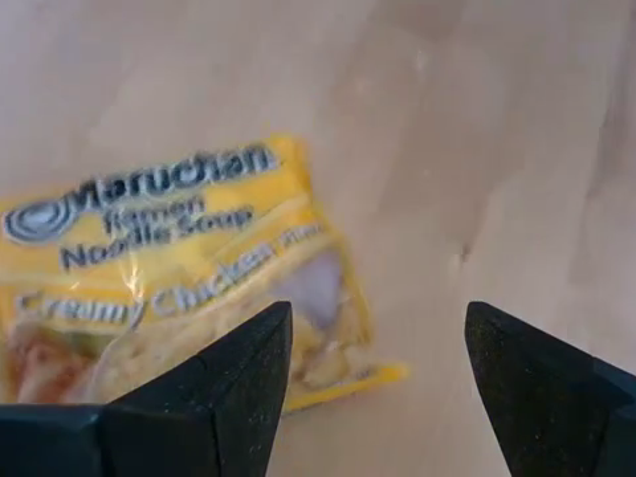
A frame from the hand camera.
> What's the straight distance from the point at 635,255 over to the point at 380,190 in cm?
13.5
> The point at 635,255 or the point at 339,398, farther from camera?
point at 635,255
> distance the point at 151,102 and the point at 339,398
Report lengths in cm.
17.2
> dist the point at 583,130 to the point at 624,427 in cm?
22.8
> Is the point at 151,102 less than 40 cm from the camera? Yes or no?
Yes.
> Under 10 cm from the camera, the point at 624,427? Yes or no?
Yes.
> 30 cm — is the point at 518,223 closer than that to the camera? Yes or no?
Yes.
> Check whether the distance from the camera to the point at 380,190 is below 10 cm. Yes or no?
No.
